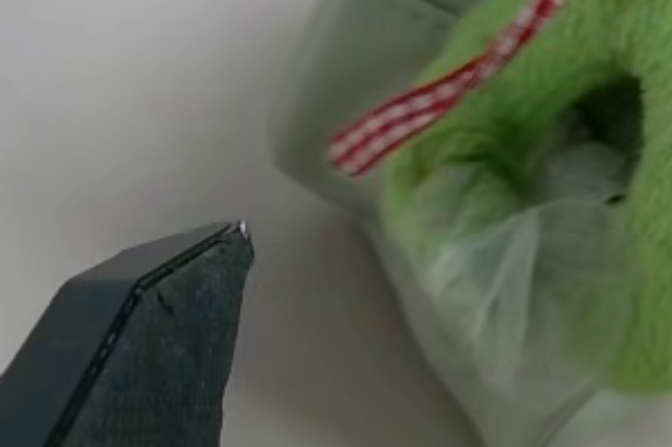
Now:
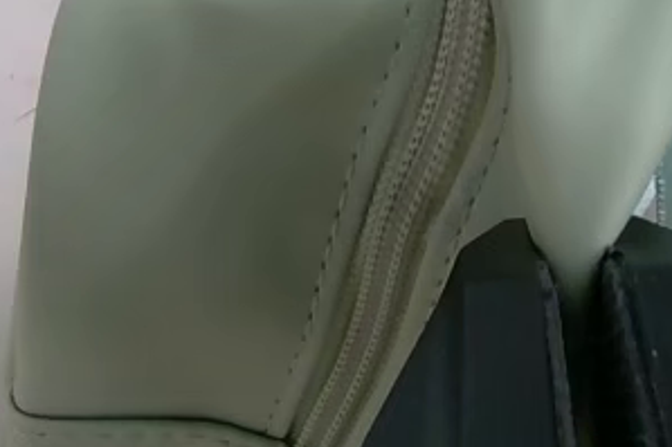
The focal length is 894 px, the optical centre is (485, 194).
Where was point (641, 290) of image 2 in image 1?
on the gripper
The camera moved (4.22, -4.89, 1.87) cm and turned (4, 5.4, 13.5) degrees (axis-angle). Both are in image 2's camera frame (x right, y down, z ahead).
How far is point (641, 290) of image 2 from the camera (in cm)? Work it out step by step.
Match in image 1: it moves with the camera, so can't triangulate
Depth by eye: about 7.4 cm
